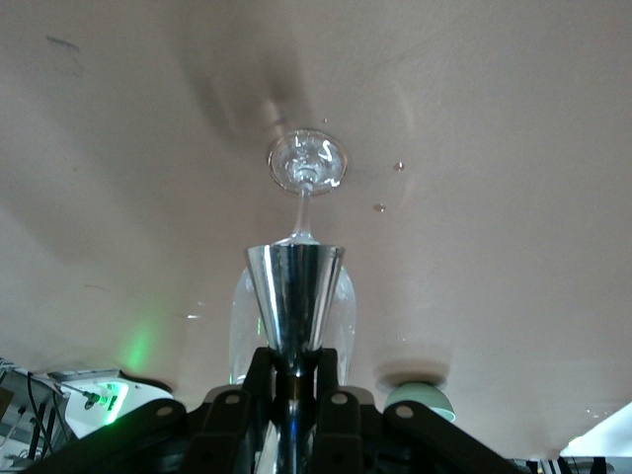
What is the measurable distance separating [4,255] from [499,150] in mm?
548

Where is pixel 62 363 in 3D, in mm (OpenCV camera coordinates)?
(-484, 231, 716)

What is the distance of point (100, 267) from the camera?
46.3 centimetres

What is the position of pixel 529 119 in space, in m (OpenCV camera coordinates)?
(0.161, -0.093, 0.291)

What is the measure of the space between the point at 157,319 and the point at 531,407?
0.780m

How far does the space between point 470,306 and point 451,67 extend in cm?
33.7

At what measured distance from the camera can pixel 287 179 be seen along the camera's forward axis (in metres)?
0.339

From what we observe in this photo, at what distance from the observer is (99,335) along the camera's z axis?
61.3 cm

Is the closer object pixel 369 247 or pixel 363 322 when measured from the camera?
pixel 369 247

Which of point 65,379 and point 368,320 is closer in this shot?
point 368,320

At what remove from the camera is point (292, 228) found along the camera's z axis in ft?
1.302

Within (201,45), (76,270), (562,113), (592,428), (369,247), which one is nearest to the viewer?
(201,45)

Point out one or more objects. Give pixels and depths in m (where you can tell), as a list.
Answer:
- bowl (419, 396)
- glass (296, 179)
- cup (294, 290): 0.135 m

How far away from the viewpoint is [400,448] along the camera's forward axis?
0.104 metres

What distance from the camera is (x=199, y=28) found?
248 mm

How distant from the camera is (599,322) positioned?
1.723 ft

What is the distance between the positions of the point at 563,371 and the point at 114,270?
2.392 ft

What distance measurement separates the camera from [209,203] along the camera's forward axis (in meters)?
0.374
